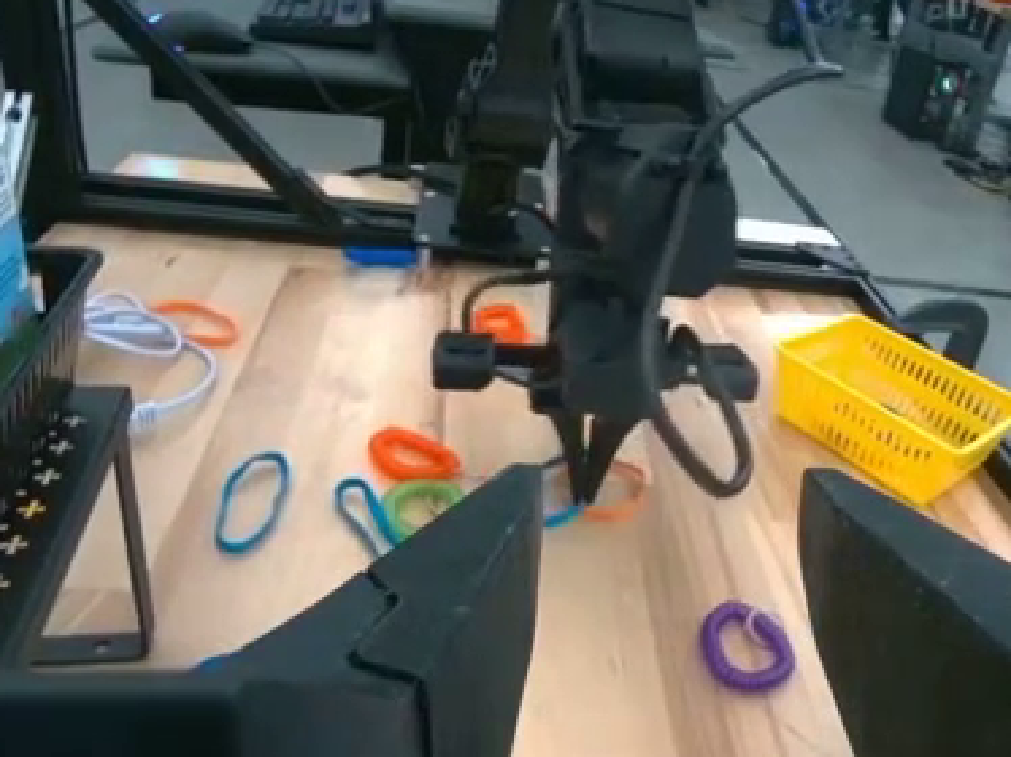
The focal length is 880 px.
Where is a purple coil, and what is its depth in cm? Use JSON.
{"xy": [733, 612], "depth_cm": 46.3}
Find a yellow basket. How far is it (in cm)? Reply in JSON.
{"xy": [920, 450], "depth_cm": 56.1}
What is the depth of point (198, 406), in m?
0.547
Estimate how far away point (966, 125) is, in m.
4.651
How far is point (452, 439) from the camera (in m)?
0.558
